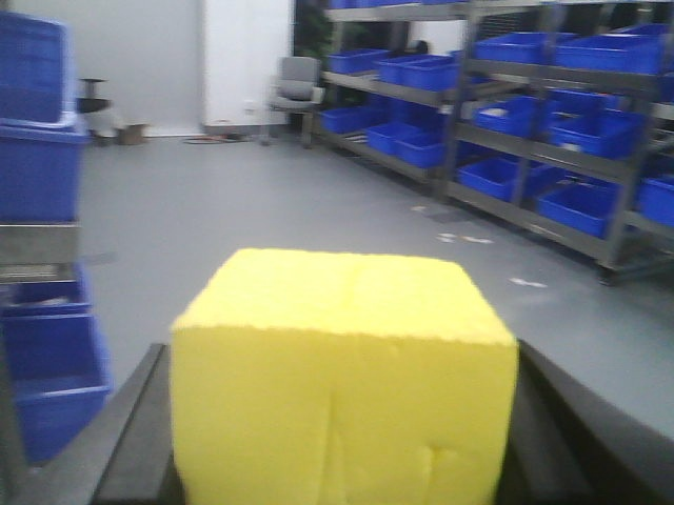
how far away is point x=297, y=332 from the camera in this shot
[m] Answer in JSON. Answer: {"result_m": 0.075}
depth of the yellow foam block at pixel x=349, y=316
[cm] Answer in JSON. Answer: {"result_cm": 7.9}
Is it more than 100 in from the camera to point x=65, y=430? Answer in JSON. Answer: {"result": false}
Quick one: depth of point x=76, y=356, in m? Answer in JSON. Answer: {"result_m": 1.526}
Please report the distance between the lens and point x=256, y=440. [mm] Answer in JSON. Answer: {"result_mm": 79}
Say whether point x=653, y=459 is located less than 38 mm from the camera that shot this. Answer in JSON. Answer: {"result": false}
